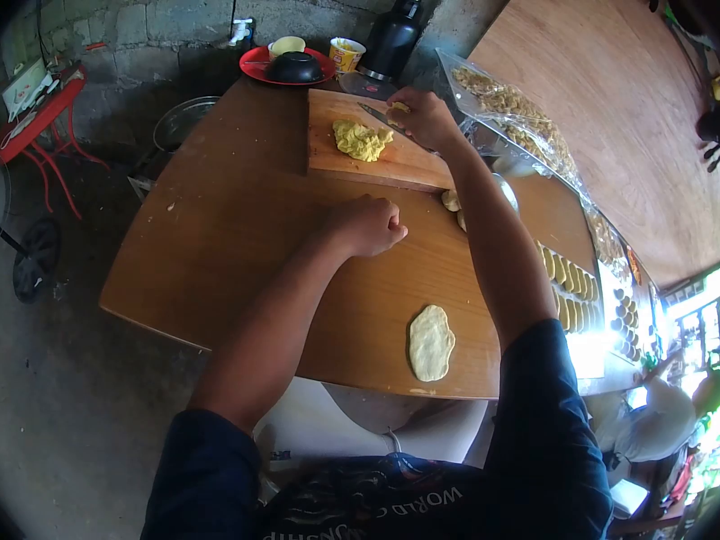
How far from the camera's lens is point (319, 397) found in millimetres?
542

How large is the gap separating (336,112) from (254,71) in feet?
0.804

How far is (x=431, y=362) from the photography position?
389 millimetres

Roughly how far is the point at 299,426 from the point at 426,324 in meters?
0.319

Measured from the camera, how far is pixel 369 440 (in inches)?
20.22

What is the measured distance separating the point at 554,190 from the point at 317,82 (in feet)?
2.824

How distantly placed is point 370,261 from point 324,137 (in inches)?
9.66

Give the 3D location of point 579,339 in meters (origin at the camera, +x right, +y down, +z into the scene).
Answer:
(0.596, 0.188, 0.559)

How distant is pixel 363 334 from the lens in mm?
385

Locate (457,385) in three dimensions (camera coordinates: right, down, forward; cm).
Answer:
(15.6, 18.4, 39.7)

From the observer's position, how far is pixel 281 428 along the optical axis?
0.454m

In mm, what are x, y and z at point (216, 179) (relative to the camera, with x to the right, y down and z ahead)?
(-229, -146, 384)

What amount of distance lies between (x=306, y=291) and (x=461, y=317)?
280 millimetres

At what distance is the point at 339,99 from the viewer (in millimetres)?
531

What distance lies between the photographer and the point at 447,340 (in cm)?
41.4

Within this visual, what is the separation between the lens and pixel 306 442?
0.451 m

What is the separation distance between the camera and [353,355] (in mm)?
371
